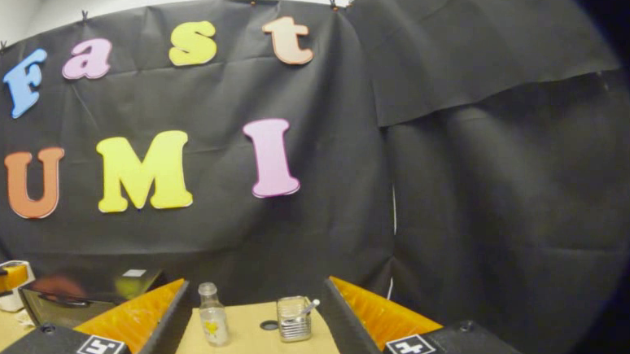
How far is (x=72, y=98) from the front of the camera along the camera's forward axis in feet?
1.999

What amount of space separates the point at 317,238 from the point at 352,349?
84.8cm

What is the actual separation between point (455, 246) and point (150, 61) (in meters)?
1.254

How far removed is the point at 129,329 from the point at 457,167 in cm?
79.9

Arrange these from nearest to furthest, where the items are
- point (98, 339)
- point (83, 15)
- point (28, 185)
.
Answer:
point (98, 339), point (28, 185), point (83, 15)

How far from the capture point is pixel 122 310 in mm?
80

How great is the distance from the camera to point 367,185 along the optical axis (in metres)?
0.972

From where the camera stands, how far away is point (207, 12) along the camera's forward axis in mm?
819

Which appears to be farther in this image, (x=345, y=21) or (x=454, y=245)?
(x=345, y=21)

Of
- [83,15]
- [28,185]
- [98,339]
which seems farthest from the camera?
[83,15]

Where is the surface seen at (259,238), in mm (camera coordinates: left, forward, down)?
(182, 846, 234)

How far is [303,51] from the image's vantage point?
0.956 meters

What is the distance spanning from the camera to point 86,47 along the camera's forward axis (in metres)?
0.615

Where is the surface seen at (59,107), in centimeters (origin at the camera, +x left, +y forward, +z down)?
(91.8, 58.4, -31.5)

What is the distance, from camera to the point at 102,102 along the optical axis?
0.669 m

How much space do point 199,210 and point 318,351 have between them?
0.610 metres

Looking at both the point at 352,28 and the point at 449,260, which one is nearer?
the point at 449,260

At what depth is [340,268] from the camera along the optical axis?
0.938 metres

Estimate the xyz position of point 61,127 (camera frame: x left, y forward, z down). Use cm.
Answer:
(88.9, 59.2, -22.1)

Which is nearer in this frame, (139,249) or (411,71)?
(139,249)

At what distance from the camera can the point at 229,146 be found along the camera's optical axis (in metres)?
0.855

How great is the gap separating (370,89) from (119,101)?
0.969 metres

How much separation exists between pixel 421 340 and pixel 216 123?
89.6 cm
